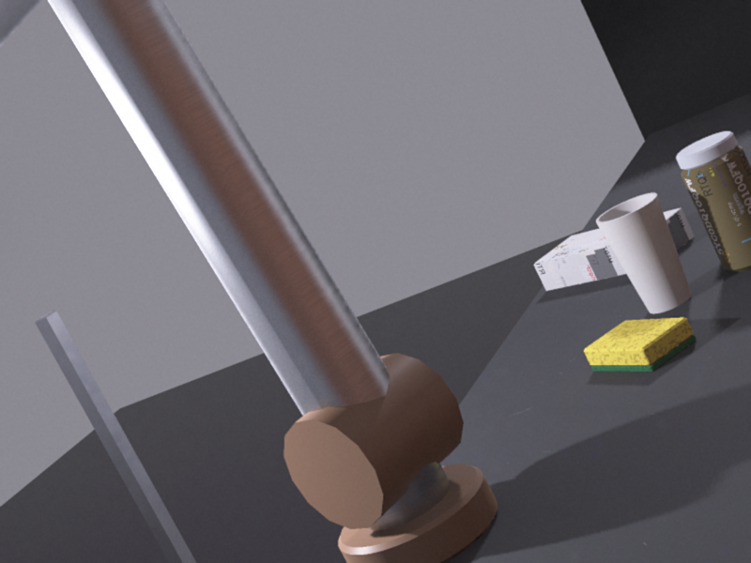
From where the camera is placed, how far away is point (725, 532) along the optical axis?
86.0 cm

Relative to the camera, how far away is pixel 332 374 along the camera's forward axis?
3.373 ft

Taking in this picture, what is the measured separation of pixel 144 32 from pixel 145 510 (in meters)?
2.666

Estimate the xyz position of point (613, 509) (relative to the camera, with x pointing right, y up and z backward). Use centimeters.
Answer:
(17.5, -16.7, -97.5)

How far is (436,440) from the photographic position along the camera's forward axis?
3.454 feet

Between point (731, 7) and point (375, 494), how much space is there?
1523 millimetres

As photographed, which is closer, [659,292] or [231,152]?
[231,152]

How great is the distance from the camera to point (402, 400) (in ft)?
3.421

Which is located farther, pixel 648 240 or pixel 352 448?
pixel 648 240

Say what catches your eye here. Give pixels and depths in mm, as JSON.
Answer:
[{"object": "sponge", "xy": [640, 344], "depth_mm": 1217}, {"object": "cup", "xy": [647, 251], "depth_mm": 1342}]

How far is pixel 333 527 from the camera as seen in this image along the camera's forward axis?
3975 mm

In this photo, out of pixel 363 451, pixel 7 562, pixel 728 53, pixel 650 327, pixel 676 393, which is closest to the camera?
pixel 363 451

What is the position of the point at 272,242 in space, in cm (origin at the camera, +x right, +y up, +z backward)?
(-7.9, 3.0, -102.0)

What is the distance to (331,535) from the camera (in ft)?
12.866

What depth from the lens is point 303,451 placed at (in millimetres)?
1045

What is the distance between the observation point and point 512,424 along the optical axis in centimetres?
125.9

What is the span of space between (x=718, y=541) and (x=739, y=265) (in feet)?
1.826

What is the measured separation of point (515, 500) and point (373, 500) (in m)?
0.131
